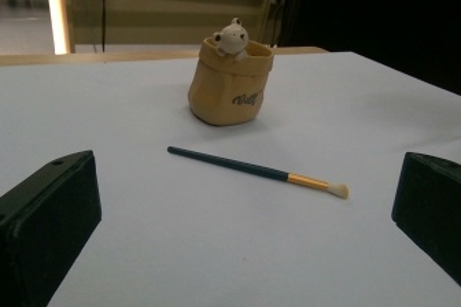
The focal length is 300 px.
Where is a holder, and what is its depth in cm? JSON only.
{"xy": [231, 88], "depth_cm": 29.6}
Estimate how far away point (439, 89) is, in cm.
57.5
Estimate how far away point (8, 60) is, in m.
0.409
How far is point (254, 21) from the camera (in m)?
1.819
